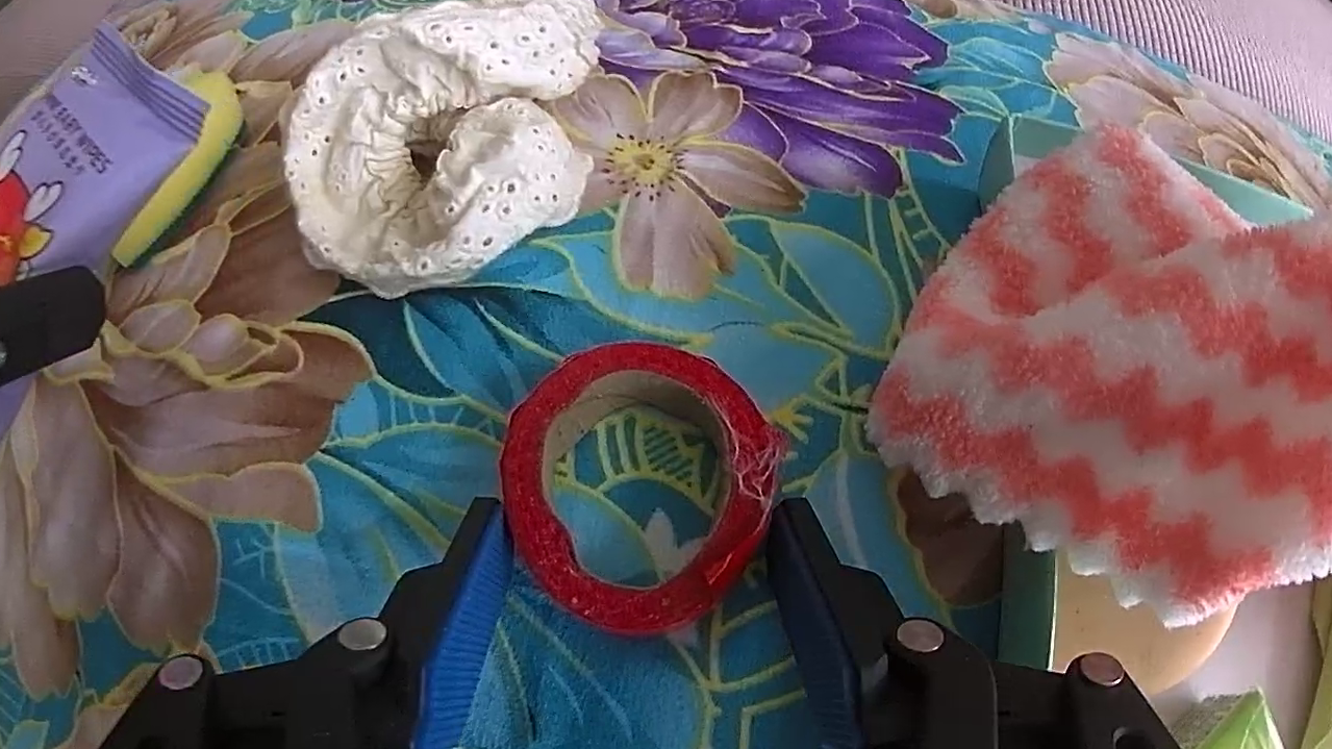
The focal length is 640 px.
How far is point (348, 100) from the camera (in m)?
0.153
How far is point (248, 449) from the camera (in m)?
0.136
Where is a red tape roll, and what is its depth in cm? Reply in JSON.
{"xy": [596, 382], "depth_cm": 12.8}
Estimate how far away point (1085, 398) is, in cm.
8.2
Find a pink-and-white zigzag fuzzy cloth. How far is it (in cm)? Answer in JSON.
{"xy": [1081, 420], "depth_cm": 8.2}
